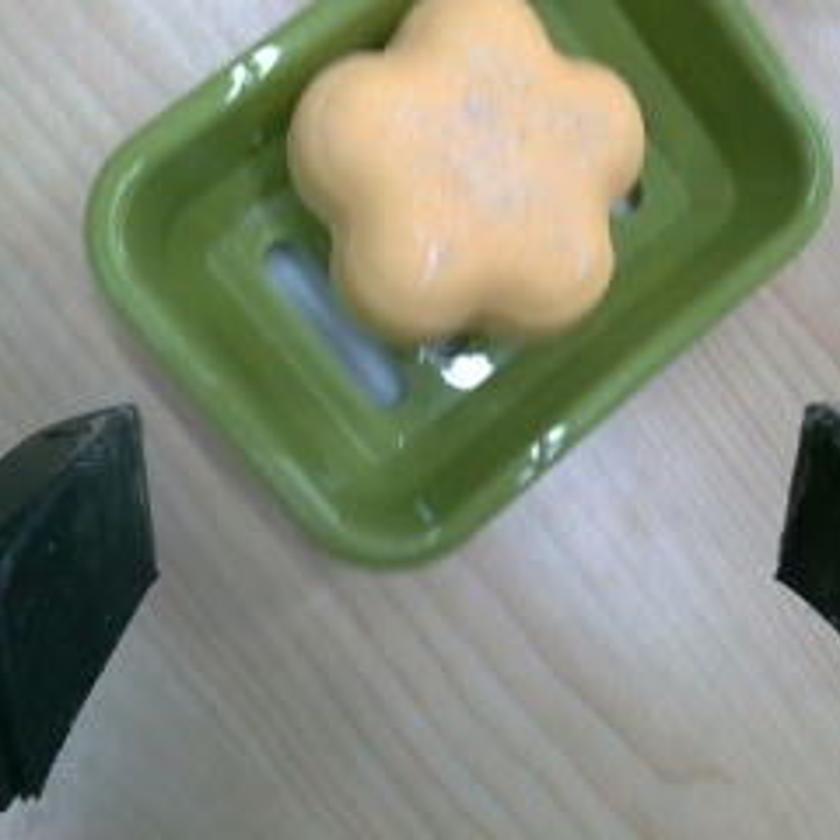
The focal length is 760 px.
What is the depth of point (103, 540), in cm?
8.3
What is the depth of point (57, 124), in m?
0.156
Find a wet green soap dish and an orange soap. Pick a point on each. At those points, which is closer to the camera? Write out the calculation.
Wet green soap dish: pixel (215, 229), depth ≈ 14.8 cm
Orange soap: pixel (467, 166), depth ≈ 12.2 cm
Compare the depths: 12.2 < 14.8
Answer: orange soap
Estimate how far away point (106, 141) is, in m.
0.158
